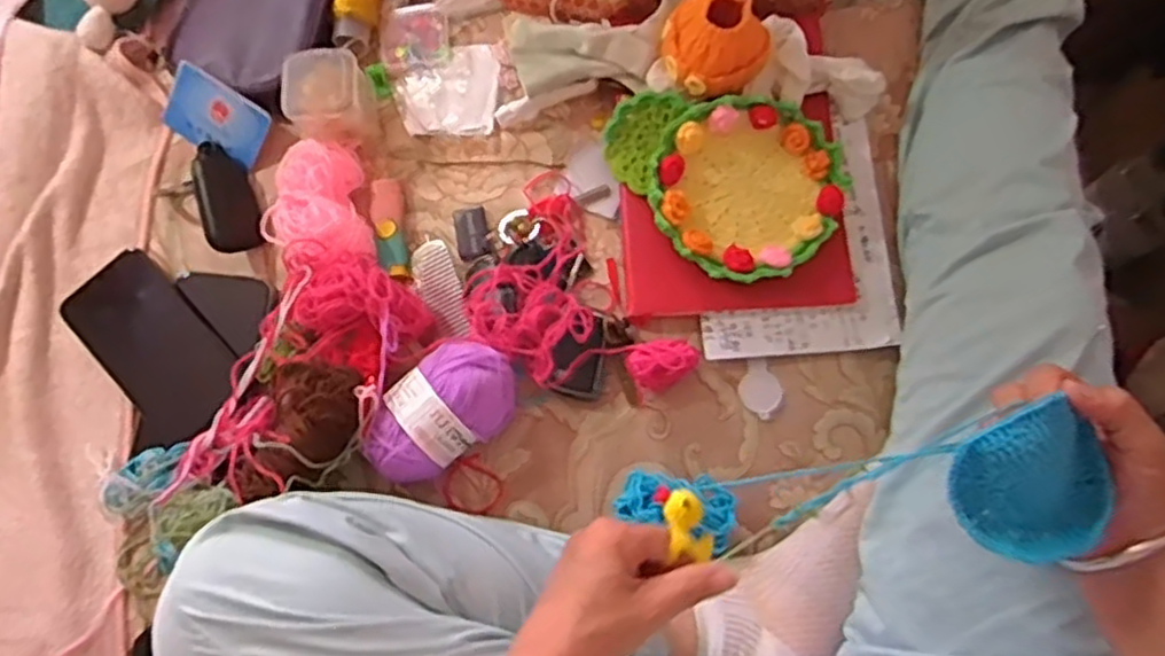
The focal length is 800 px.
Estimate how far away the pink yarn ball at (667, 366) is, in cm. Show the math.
Edge pixels: (624, 359), (700, 359)
True size ≈ 5.6 cm
Size in the image = 700 − 624 = 76 px
Distance from the camera = focal length × true size ÷ size in the image = 800 × 5.6 ÷ 76 = 58.9 cm
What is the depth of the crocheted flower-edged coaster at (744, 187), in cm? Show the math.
Edge pixels: (639, 192), (846, 192)
True size ≈ 15.7 cm
Size in the image = 846 − 639 = 207 px
Distance from the camera = focal length × true size ÷ size in the image = 800 × 15.7 ÷ 207 = 60.7 cm
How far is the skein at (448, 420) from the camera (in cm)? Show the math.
Edge pixels: (371, 464), (509, 360)
True size ≈ 12.2 cm
Size in the image = √((509 − 371)² + (464 − 360)²) = 173 px
Distance from the camera = focal length × true size ÷ size in the image = 800 × 12.2 ÷ 173 = 56.4 cm
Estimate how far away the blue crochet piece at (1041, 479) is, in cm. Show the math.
Edge pixels: (1045, 396), (1045, 565)
True size ≈ 8.7 cm
Size in the image = 565 − 396 = 169 px
Distance from the camera = focal length × true size ÷ size in the image = 800 × 8.7 ÷ 169 = 41.2 cm
